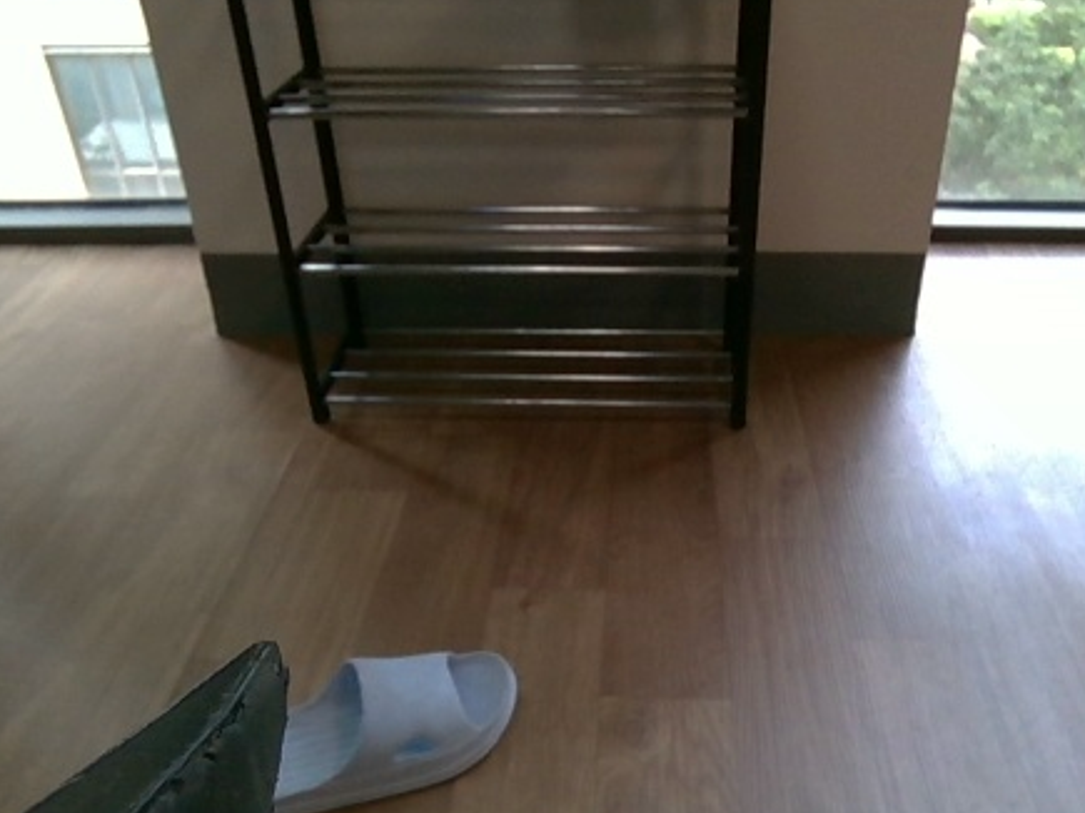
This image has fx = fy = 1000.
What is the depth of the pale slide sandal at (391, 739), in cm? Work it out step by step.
Physical span ≈ 10.2 cm
Edges: (372, 660), (404, 791)
Span in pixels = √((404 − 372)² + (791 − 660)²) = 135 px
Depth = focal length × physical span ÷ span in pixels = 1000 × 10.2 ÷ 135 = 75.6 cm
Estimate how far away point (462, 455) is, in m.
1.054
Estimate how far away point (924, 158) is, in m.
1.162
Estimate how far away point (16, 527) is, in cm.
95.0
